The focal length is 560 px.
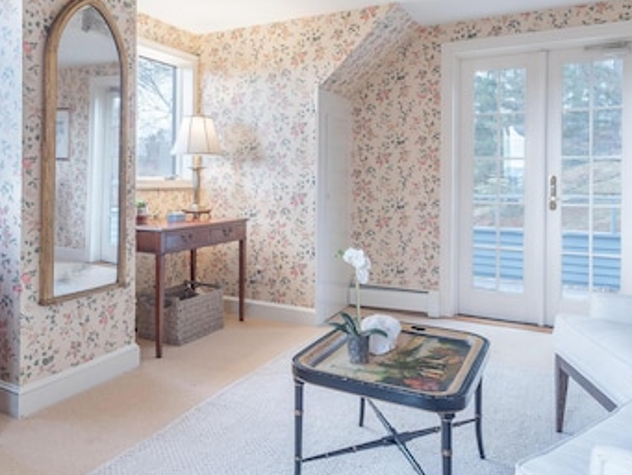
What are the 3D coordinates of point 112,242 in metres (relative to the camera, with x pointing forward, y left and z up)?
(3.03, 1.14, -0.03)

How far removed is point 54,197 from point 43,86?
1.74 feet

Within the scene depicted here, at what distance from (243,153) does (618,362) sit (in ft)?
9.99

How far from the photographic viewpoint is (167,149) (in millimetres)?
4373

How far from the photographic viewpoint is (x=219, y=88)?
4521 millimetres

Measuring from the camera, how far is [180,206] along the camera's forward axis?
4.48 m

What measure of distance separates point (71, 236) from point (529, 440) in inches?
89.9

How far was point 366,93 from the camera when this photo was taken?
4817mm

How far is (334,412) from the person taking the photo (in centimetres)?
271

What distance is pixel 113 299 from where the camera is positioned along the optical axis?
3036 mm

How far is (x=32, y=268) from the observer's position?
2518 mm

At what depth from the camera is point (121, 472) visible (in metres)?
2.06

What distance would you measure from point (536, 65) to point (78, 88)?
10.9ft

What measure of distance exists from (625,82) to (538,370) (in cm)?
215

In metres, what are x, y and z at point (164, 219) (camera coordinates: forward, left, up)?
(4.13, 1.15, 0.13)

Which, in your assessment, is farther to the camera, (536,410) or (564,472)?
(536,410)

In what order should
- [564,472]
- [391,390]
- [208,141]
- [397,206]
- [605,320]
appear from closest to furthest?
[564,472]
[391,390]
[605,320]
[208,141]
[397,206]

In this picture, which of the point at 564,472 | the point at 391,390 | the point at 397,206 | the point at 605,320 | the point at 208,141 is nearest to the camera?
the point at 564,472

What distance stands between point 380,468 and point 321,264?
223cm

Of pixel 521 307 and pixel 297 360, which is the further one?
pixel 521 307

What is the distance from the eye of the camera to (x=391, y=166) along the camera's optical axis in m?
4.78

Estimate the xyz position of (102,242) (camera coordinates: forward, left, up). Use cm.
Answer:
(295, 116, -3)

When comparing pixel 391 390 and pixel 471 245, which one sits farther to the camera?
pixel 471 245
